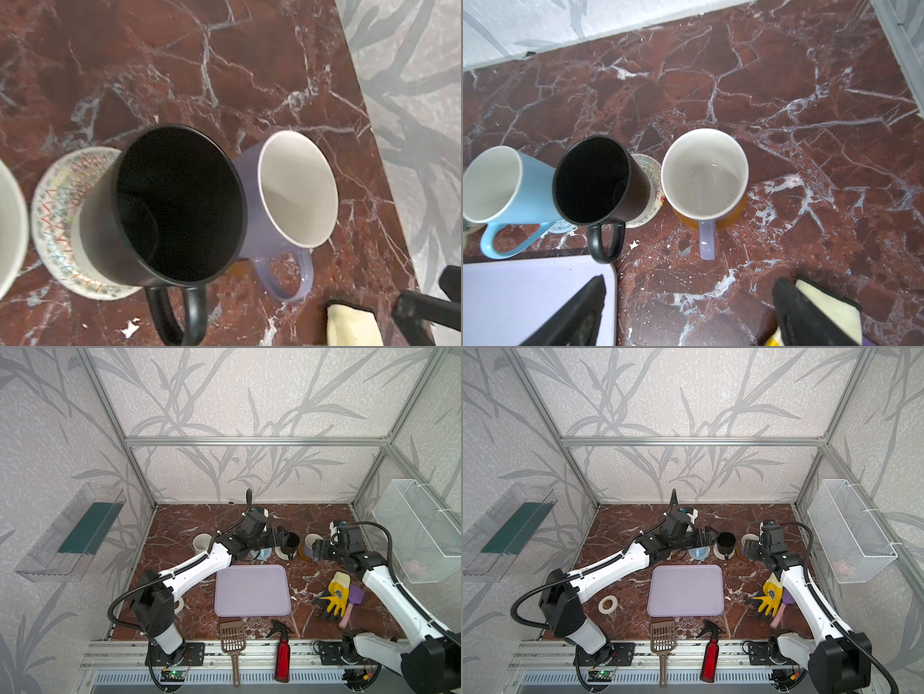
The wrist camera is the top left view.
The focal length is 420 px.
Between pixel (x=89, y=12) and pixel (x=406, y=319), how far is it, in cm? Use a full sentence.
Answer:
A string stretched from pixel (x=406, y=319) to pixel (x=89, y=12) would measure 32.7 cm.
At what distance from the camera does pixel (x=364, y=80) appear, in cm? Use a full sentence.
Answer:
In camera coordinates, pixel (x=364, y=80) has a depth of 68.2 cm.
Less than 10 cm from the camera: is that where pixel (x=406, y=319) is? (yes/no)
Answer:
no
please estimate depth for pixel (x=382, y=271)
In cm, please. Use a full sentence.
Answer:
The distance between the lens and pixel (x=382, y=271) is 51.8 cm.
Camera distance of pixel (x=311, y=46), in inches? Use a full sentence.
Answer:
Pixel (x=311, y=46) lies at roughly 21.9 in from the camera.
